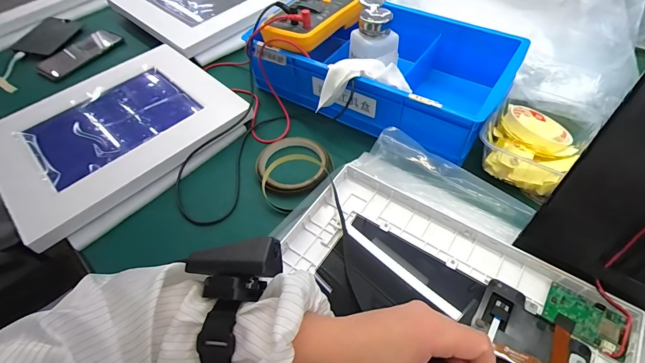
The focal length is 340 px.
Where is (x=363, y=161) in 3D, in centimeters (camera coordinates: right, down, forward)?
(5.0, -2.4, 41.3)

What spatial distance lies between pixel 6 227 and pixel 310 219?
79.0 centimetres

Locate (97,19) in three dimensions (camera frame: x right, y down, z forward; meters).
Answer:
(-0.469, -0.337, 0.709)

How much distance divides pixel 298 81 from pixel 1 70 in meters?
0.578

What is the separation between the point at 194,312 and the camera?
0.242m

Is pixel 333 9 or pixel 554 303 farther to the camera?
pixel 333 9

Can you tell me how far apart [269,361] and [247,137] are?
13.25 inches

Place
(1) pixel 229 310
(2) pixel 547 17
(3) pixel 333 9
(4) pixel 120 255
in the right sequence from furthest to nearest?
(2) pixel 547 17, (3) pixel 333 9, (4) pixel 120 255, (1) pixel 229 310

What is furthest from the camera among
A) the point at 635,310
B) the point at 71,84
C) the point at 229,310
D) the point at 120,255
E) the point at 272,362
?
the point at 71,84

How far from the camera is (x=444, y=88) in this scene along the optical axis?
0.528 m

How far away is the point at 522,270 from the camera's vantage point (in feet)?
1.091

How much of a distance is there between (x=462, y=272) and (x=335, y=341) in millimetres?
175

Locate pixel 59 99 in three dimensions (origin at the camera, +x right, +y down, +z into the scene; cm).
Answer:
(-38.5, -11.9, 49.8)

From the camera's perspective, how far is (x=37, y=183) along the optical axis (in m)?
0.612

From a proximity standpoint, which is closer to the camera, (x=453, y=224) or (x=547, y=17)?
(x=453, y=224)

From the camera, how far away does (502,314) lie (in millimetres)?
306

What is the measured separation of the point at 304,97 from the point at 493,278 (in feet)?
1.079

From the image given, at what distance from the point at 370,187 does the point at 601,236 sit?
21.3 cm

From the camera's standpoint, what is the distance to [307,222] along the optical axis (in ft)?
1.229

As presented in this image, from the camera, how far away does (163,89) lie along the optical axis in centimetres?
52.7

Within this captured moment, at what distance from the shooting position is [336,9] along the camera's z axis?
483 millimetres

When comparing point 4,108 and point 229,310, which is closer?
point 229,310

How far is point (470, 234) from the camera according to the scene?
35.4 cm
